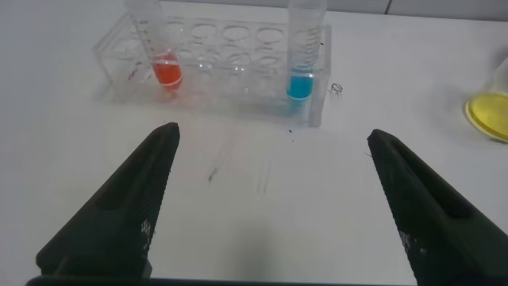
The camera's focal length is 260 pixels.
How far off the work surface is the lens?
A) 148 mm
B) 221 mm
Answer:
B) 221 mm
